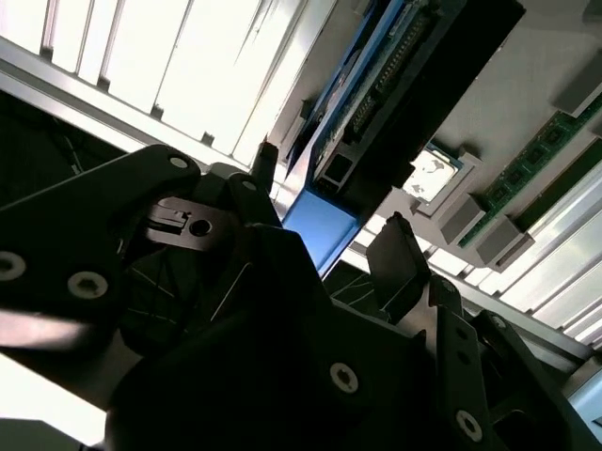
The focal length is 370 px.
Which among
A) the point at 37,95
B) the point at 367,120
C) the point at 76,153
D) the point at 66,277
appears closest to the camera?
the point at 66,277

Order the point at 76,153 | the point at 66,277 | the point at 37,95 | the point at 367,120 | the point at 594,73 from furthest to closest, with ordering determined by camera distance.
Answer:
the point at 76,153, the point at 37,95, the point at 594,73, the point at 367,120, the point at 66,277

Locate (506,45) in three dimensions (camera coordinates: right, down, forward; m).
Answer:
(0.124, -0.107, 0.221)

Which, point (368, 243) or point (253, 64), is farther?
point (368, 243)

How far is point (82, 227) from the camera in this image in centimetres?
7.1

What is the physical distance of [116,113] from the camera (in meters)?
0.27

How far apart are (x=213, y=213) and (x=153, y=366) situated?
1.98 inches

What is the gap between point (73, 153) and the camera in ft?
3.88

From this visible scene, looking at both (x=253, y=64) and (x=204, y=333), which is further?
(x=253, y=64)

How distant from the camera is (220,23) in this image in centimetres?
23.3

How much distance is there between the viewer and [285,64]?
24.3cm

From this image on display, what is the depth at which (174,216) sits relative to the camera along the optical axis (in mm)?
100

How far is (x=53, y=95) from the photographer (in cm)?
26.3

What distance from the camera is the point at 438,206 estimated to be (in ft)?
0.89

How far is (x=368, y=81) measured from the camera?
0.11 m

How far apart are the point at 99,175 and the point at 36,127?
134.8 cm

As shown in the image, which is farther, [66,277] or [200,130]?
[200,130]

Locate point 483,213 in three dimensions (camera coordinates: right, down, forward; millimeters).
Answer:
(127, -7, 255)

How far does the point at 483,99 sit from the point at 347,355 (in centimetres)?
22.6

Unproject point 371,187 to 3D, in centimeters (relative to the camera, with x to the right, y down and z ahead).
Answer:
(2.2, -1.1, 11.4)

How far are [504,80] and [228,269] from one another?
22.2cm

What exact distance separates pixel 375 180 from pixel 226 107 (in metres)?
0.18

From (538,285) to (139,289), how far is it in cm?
143.4
